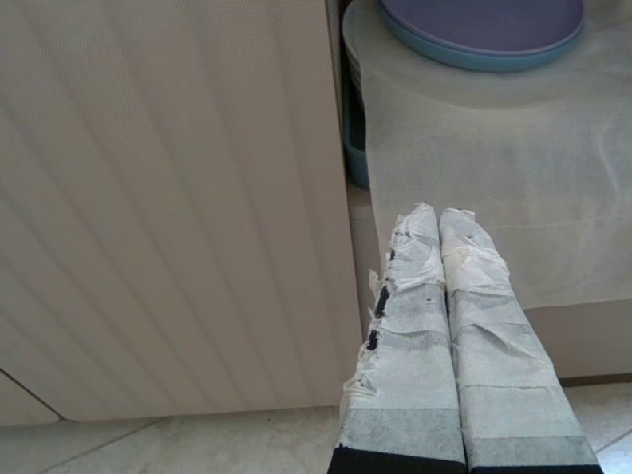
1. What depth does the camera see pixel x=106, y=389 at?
The picture puts pixel x=106, y=389 at a depth of 66 centimeters.
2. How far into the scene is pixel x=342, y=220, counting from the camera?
The camera is separated from pixel x=342, y=220 by 42 centimeters.
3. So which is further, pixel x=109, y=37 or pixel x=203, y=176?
Out of pixel x=109, y=37 and pixel x=203, y=176, the one further from the camera is pixel x=203, y=176.
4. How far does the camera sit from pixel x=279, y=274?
The picture puts pixel x=279, y=274 at a depth of 48 centimeters.
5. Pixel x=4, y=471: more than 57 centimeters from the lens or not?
Yep.
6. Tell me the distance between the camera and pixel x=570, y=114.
The depth of pixel x=570, y=114 is 40 centimeters.
